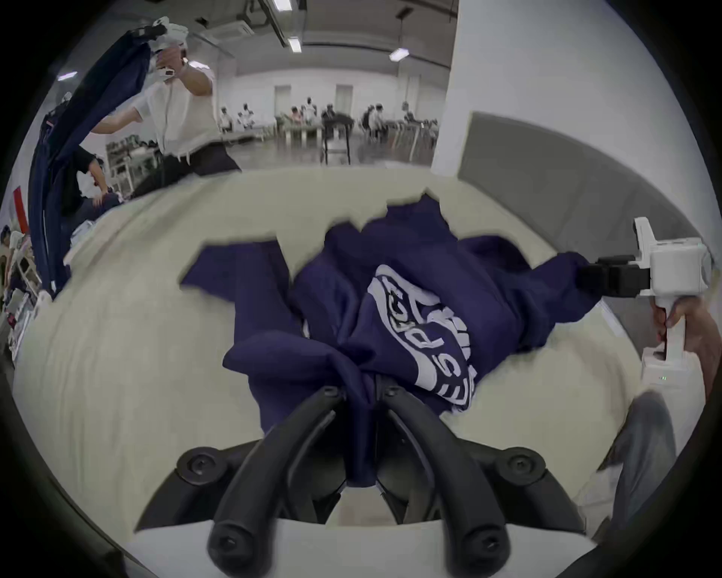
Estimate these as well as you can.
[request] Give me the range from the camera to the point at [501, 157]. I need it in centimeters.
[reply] 61 cm
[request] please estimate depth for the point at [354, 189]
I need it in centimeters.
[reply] 56 cm
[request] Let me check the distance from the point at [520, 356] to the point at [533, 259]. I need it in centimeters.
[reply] 33 cm
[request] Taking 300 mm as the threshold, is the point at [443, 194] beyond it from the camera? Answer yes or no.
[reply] yes
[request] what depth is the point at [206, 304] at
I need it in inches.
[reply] 9 in
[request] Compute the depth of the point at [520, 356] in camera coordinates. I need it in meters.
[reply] 0.22 m
